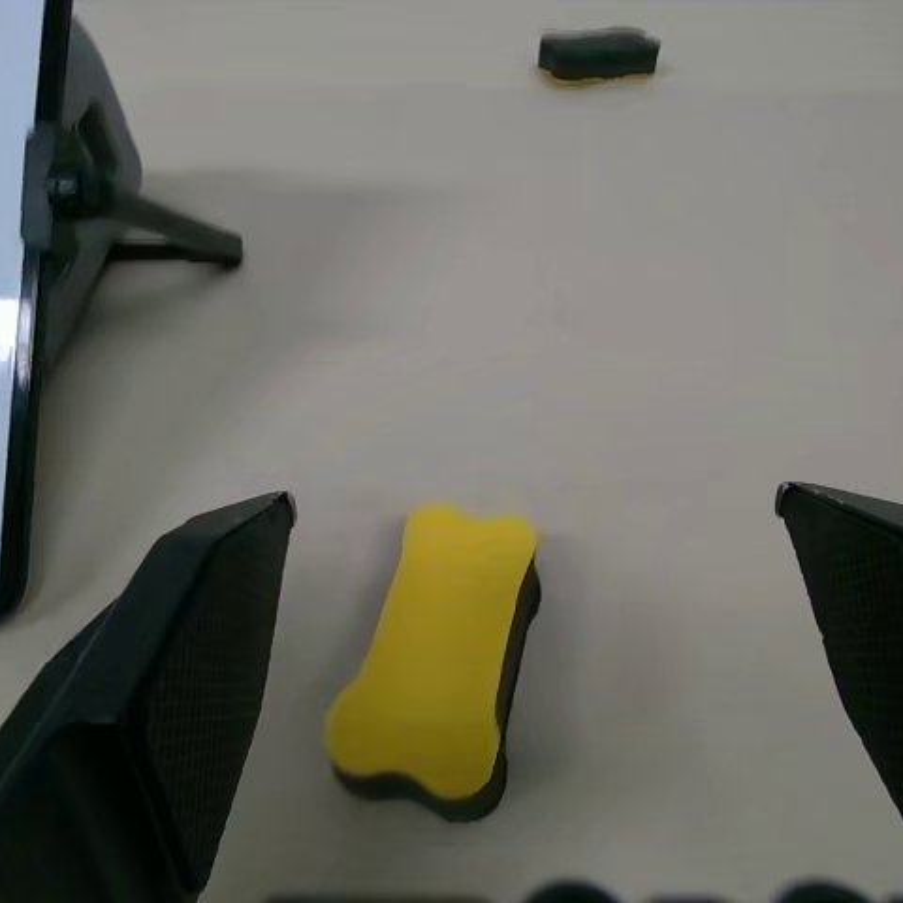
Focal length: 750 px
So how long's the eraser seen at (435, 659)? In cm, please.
6.2 centimeters
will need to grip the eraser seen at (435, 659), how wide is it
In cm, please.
3.1 centimeters
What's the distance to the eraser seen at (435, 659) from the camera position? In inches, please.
6.0 inches
